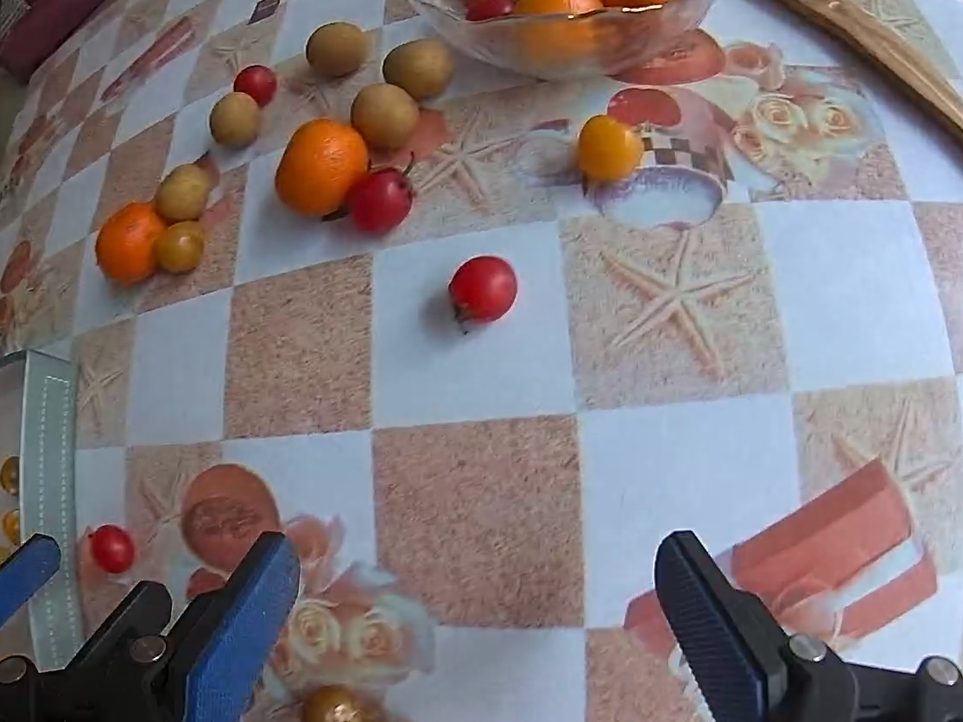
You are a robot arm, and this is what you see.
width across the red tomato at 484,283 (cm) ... 2
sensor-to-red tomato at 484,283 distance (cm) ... 15
